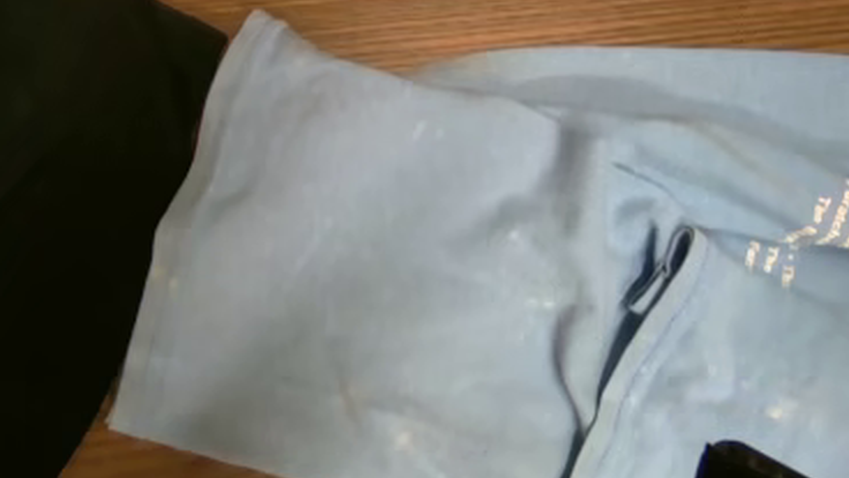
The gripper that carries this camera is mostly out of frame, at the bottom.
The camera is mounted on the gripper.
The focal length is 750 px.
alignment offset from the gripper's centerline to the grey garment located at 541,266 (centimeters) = 8.8 right, 9.7 down
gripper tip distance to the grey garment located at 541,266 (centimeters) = 24.7
